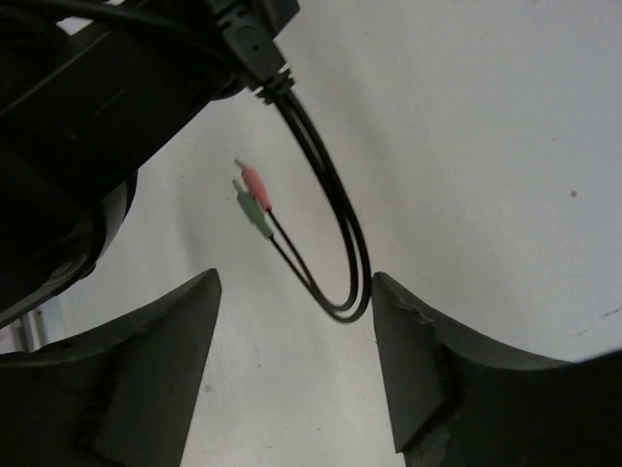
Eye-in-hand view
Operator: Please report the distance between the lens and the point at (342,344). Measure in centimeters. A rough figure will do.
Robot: roughly 33 centimeters
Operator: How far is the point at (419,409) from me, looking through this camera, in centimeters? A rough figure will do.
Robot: roughly 9 centimeters
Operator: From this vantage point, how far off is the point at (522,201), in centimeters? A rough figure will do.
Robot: roughly 35 centimeters
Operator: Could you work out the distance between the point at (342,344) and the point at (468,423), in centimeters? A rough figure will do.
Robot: roughly 28 centimeters
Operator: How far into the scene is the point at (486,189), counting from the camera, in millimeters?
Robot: roughly 355 millimeters
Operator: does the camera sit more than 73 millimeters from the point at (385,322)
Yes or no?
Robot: yes
